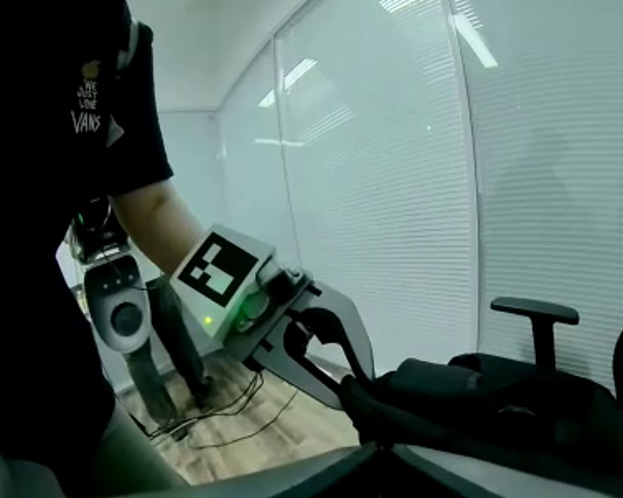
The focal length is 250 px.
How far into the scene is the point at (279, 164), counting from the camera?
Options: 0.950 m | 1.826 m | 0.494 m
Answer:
1.826 m
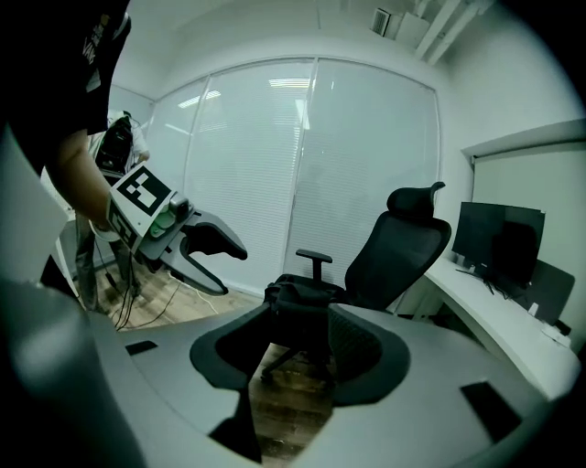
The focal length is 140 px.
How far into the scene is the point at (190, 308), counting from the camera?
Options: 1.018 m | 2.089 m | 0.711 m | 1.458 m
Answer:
1.018 m
